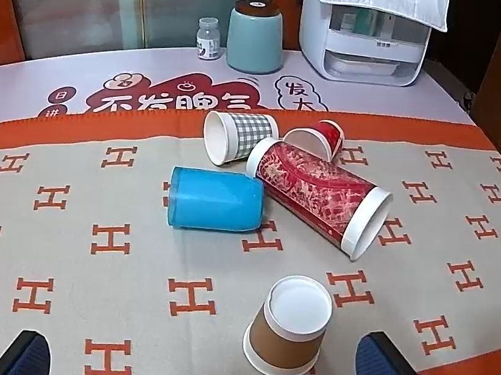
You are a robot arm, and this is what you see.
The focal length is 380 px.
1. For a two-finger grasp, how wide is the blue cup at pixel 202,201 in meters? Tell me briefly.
About 0.068 m.
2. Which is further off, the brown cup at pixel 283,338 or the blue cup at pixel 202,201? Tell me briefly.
The blue cup, by depth.
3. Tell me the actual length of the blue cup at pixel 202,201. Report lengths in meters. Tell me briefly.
Around 0.107 m, longest side.
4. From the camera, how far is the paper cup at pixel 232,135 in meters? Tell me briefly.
About 0.497 m from the camera.
